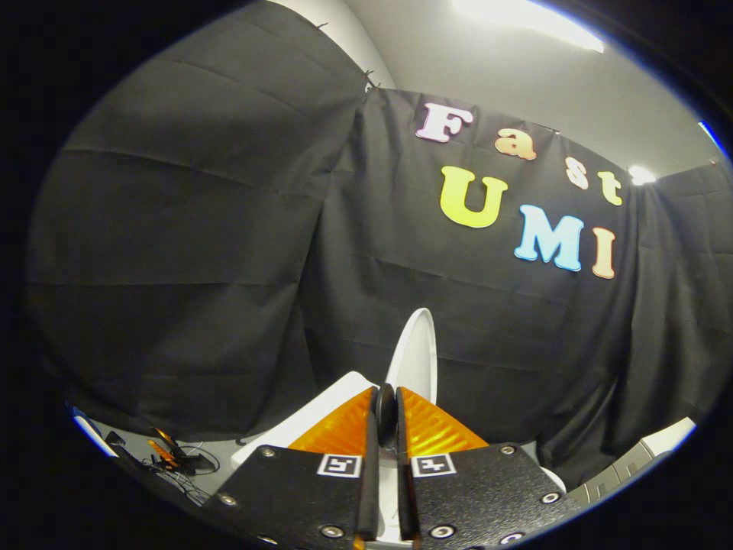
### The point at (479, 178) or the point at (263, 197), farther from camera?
I'd go with the point at (479, 178).

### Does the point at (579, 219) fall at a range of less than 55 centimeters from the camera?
no

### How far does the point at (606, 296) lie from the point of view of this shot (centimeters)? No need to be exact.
The point at (606, 296) sits about 86 centimeters away.

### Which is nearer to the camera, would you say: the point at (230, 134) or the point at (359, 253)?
That's the point at (230, 134).

